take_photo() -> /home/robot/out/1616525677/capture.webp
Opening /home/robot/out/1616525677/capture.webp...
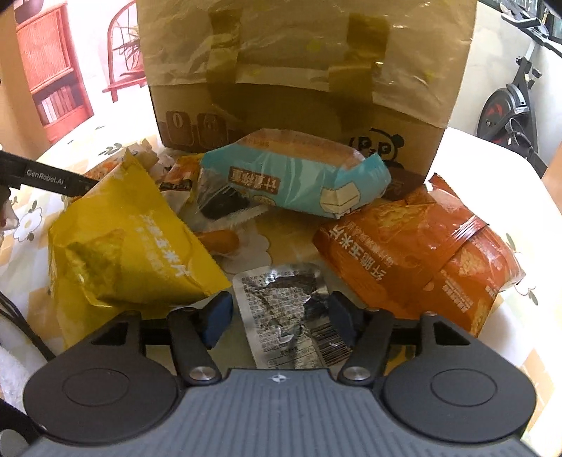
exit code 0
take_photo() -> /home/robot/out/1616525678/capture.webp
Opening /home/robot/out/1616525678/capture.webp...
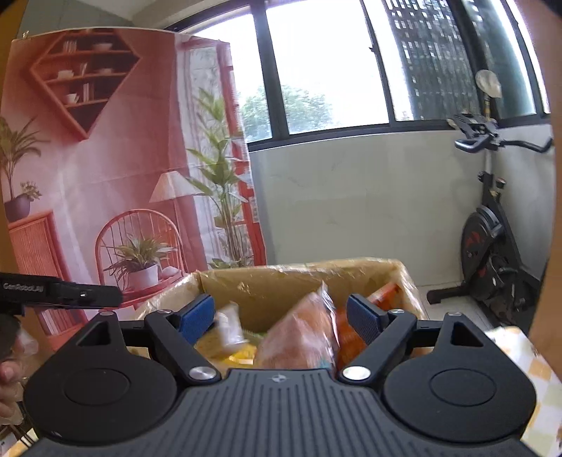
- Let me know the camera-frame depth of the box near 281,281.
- Roughly 13.2 in
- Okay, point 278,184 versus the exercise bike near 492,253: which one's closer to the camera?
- The exercise bike near 492,253
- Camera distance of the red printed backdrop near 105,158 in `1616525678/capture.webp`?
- Roughly 33.0 in
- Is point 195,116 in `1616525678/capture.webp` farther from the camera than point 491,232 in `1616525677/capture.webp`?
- Yes
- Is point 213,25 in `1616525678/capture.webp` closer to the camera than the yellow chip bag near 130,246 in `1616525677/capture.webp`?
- No
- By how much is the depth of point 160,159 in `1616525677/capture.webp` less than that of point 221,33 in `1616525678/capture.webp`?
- 49.7 in
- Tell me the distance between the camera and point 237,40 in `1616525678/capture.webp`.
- Roughly 60.0 in
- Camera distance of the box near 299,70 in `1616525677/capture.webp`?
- Roughly 6.6 in
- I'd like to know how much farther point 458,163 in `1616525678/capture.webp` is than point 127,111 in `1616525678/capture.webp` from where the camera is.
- Roughly 14.7 in
